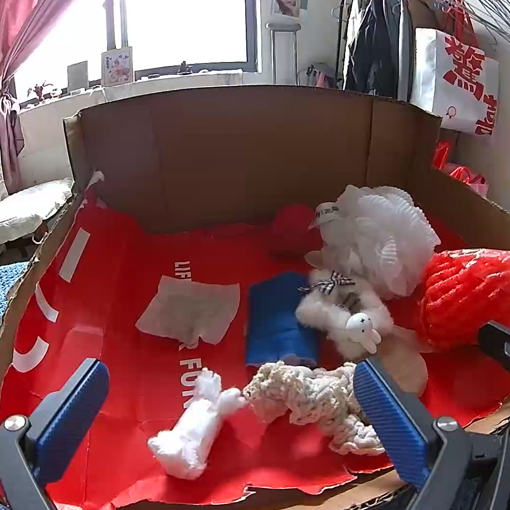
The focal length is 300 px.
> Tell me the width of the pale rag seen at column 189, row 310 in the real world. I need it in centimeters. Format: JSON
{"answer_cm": 5.8}
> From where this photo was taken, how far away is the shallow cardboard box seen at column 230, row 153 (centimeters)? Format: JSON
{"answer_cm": 25.7}
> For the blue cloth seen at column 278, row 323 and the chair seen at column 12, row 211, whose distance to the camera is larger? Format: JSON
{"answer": "chair"}
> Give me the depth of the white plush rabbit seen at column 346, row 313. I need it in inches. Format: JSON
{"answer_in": 6.1}
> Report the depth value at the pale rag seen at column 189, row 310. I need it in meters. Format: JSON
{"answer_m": 0.193}
